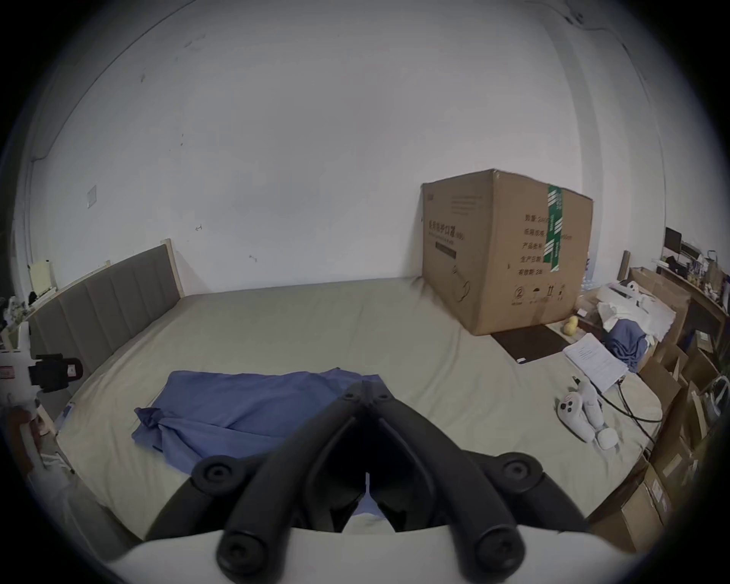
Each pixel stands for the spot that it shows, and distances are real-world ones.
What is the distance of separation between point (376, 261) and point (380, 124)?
0.730 metres

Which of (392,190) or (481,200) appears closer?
(481,200)

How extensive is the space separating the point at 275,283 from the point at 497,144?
59.81 inches

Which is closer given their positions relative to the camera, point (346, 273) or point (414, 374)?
point (414, 374)

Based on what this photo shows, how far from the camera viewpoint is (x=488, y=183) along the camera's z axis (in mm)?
470

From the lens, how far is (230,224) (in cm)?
100.1

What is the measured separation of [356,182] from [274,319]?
2.444 ft

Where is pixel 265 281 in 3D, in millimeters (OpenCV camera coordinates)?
(-558, -62, 1139)

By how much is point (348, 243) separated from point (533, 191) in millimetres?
864

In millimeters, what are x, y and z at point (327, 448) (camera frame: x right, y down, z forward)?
(-13, 53, 61)

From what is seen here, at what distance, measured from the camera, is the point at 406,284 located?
3.471 feet

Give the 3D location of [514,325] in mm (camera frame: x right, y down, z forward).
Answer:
(518, 113, 626)

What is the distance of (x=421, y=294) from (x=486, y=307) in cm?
37.6

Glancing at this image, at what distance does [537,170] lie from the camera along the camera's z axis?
955mm

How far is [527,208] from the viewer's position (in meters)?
0.472

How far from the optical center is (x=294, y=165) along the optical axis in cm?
92.4

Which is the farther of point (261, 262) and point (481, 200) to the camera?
point (261, 262)

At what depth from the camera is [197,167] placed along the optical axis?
84.4 cm

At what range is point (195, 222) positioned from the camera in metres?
0.965

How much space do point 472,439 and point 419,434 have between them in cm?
38.3

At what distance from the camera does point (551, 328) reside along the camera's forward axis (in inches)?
23.65

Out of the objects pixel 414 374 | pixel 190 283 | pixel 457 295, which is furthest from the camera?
pixel 190 283

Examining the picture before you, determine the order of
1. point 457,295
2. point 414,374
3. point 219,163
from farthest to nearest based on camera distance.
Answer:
1. point 219,163
2. point 457,295
3. point 414,374
